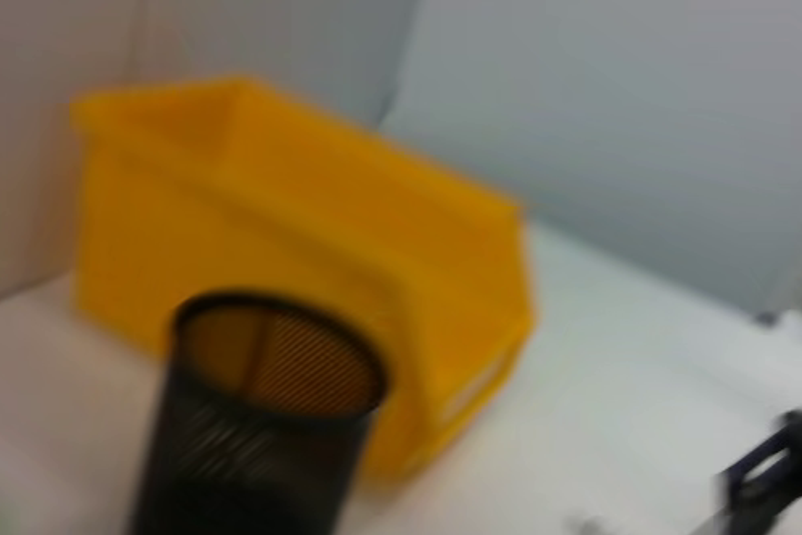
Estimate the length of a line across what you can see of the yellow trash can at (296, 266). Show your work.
Actual span ~ 24.2 cm
Endpoints: (85, 161), (507, 372)
Span in the image = sqrt((507 - 85)**2 + (372 - 161)**2) = 472 px
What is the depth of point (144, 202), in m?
0.467
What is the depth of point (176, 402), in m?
0.333
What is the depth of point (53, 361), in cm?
48.0
